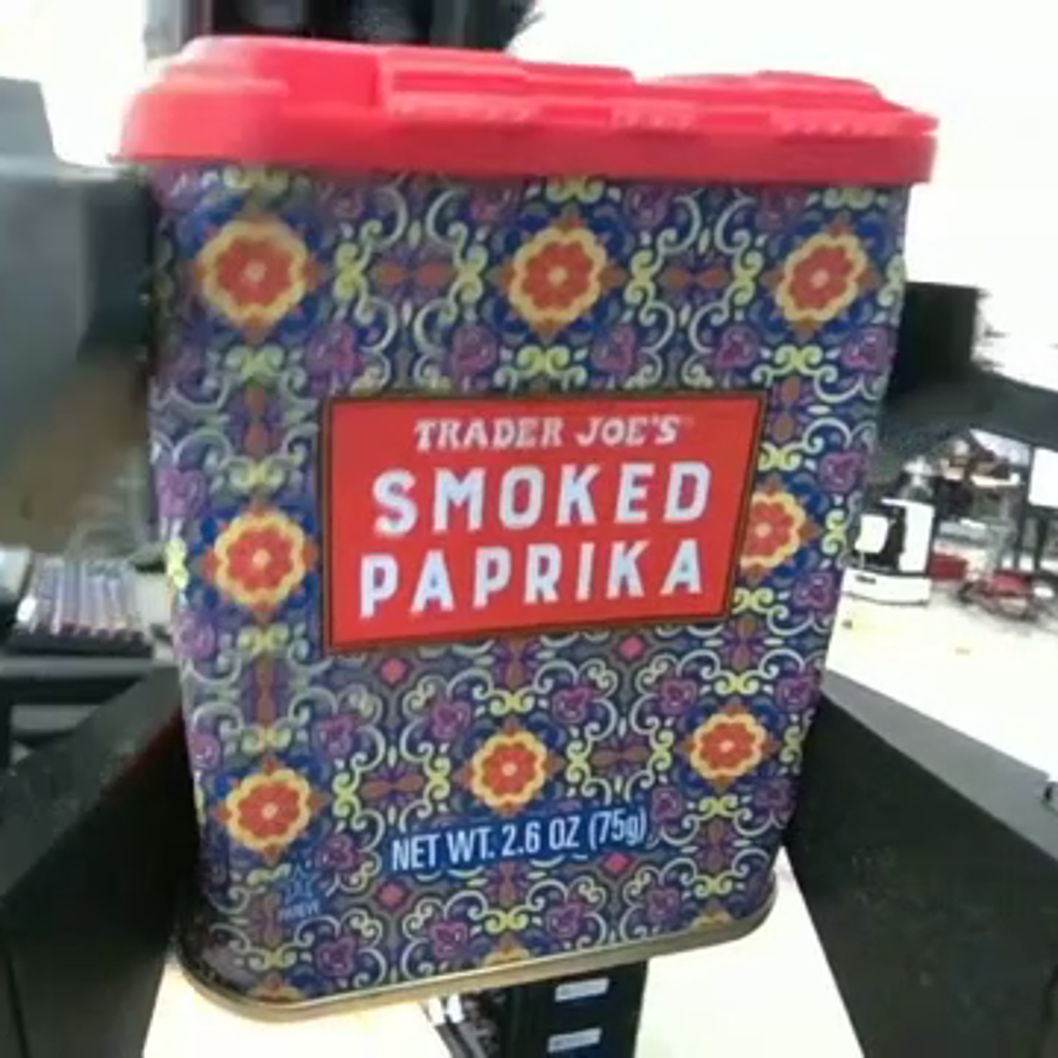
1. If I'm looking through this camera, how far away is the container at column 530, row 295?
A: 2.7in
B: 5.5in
A
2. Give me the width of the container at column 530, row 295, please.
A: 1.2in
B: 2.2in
B
